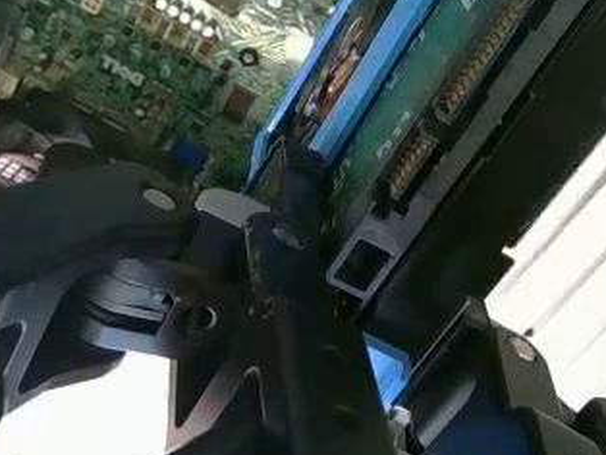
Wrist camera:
The straight-line distance between the disk at (x=444, y=93) and point (x=58, y=272) is 6 centimeters.
The z-distance from the camera to point (x=390, y=83) is 15 centimeters.
The camera's distance to the disk at (x=444, y=93) comes out to 12 centimeters.
Point (x=313, y=191) appears at a camera distance of 15 centimeters.
The distance separating point (x=597, y=164) and point (x=22, y=340) is roughly 45 centimeters.
In camera coordinates, point (x=211, y=290) has a depth of 11 centimeters.
